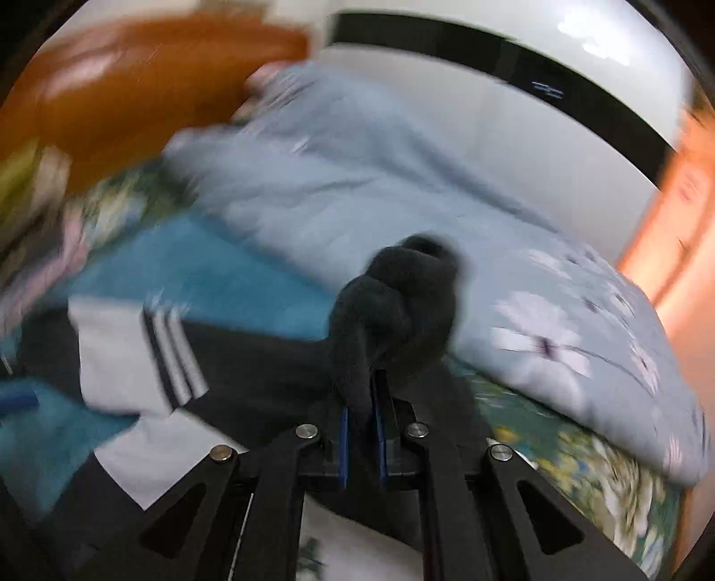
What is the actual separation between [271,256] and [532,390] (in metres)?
0.45

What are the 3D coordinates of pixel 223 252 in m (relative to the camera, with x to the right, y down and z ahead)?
(-0.225, -0.092, 0.419)

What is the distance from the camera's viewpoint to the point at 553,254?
0.64 metres

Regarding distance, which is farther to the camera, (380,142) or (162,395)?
(380,142)

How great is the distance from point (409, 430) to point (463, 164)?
85.4 centimetres

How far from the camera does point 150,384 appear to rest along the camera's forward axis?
0.22 metres

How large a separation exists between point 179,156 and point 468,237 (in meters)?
0.67

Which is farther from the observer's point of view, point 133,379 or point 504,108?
point 504,108

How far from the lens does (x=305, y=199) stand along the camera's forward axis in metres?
0.48

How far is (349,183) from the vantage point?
521 millimetres

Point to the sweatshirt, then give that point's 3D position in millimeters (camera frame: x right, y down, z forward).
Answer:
[129,358], at (-261, 59, 232)

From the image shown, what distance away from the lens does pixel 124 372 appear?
0.697 ft

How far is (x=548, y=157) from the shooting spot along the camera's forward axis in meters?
0.98

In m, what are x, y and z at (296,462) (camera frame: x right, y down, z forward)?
(-0.016, 0.043, 0.065)

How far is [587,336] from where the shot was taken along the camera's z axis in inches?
14.46

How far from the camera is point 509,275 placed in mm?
452

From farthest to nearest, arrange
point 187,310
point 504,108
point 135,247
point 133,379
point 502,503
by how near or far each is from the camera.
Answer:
point 504,108
point 135,247
point 187,310
point 133,379
point 502,503

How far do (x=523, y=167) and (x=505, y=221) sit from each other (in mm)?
722
